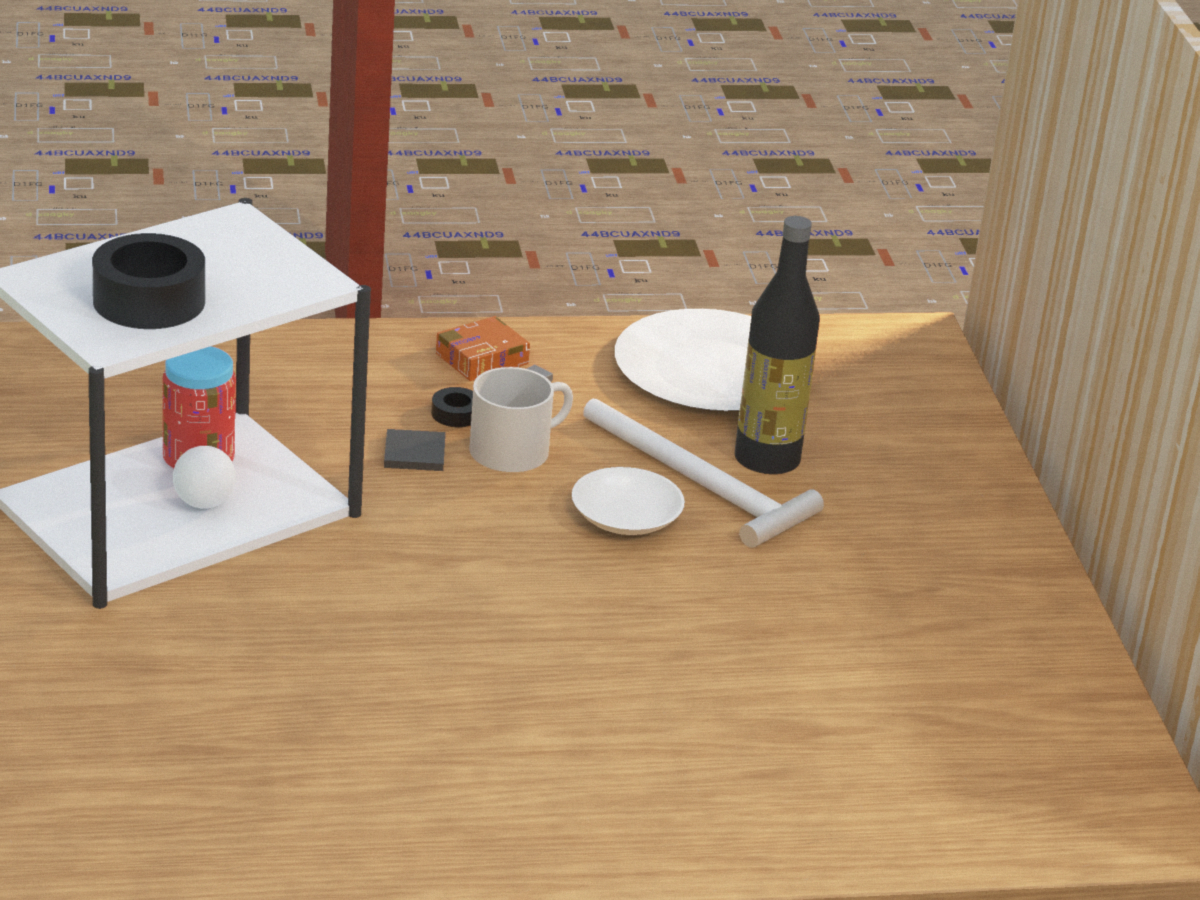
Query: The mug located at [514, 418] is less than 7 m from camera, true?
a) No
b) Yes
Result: b
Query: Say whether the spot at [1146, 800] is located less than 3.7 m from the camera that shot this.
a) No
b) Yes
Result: b
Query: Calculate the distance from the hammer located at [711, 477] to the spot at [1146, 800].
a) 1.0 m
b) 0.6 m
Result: b
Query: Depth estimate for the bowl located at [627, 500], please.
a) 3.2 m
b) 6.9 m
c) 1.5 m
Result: a
